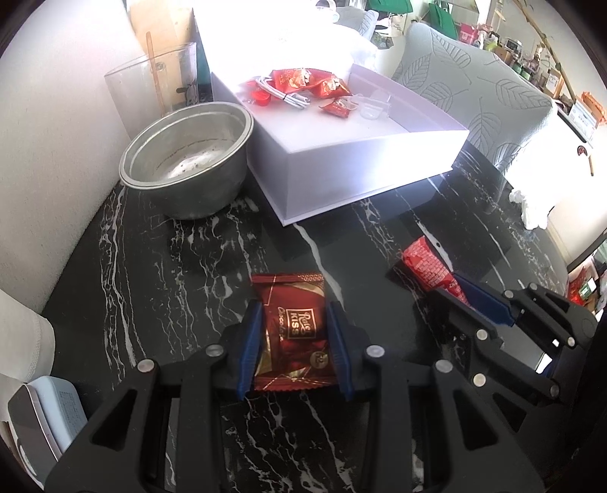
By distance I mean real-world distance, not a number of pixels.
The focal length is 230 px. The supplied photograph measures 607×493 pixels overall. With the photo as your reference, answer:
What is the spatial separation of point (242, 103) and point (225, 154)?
71 mm

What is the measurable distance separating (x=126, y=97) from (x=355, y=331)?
0.248 metres

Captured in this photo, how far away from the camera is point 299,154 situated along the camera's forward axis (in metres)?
0.118

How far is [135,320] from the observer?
0.381ft

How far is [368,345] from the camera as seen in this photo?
3.23 inches

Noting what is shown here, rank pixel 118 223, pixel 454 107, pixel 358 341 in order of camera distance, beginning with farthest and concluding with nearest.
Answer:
pixel 454 107 > pixel 118 223 > pixel 358 341

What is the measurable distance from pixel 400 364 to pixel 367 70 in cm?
36.7

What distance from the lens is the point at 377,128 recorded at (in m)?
0.250

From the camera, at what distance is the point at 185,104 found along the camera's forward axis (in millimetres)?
156

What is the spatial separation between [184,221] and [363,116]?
0.250 meters

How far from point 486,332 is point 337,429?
0.095m

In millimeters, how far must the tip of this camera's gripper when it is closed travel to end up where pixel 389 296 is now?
61

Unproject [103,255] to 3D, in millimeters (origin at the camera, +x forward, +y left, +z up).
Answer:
(137, 151, -9)

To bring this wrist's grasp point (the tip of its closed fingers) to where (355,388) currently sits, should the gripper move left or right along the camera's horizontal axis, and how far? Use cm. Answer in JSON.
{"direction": "right", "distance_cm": 2.0}

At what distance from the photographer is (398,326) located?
4.98 inches

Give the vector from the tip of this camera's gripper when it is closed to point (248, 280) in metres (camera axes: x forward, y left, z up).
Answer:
(0.007, 0.028, 0.012)

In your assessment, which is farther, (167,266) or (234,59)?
(234,59)

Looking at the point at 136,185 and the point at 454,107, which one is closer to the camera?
the point at 136,185

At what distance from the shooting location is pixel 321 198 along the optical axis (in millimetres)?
159

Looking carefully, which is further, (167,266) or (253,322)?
(167,266)

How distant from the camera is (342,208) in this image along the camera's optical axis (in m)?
0.175

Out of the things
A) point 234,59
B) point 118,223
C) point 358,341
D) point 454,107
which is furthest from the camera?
point 454,107

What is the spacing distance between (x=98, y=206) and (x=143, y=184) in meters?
0.117

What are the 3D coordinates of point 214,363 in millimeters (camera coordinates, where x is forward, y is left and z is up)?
(70, 28, -41)

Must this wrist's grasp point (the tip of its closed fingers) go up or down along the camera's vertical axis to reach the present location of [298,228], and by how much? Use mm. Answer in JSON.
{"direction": "up", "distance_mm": 45}

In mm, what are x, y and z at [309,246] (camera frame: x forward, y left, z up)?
(154, -9, -2)

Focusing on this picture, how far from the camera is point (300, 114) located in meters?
0.253
